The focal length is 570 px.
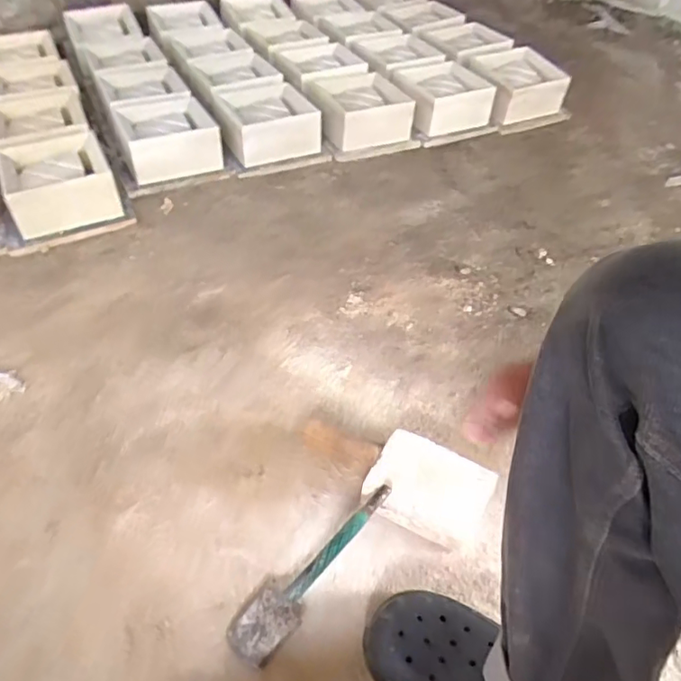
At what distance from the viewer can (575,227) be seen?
1309 mm

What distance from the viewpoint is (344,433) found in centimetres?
75.3

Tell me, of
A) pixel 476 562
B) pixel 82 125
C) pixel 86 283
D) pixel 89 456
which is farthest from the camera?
pixel 82 125

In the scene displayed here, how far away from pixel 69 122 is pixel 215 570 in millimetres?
1096

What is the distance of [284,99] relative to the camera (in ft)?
4.472

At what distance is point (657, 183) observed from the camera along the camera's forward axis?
1.602 metres

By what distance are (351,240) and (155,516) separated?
0.665 meters

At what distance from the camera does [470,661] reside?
548 mm

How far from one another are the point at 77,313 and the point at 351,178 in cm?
67.3

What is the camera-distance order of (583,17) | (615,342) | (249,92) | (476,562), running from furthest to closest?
(583,17) > (249,92) > (476,562) > (615,342)

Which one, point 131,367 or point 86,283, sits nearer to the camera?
point 131,367

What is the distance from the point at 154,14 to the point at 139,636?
1.691 meters

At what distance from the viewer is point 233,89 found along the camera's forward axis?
1.393m

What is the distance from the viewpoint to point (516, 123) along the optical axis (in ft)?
5.259

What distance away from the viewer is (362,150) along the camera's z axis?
4.552 ft

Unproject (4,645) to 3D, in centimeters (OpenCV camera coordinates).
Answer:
(-36.3, 33.0, 62.1)

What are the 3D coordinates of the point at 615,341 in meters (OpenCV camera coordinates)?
(0.149, 0.001, 0.312)

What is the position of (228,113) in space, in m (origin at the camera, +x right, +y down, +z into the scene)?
(-0.248, -0.503, 1.271)

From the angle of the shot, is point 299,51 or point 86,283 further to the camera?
point 299,51

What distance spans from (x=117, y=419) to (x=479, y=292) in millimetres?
675

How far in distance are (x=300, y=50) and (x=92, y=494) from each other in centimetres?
126.9

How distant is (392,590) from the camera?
668mm

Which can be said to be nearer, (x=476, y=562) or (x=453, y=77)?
(x=476, y=562)
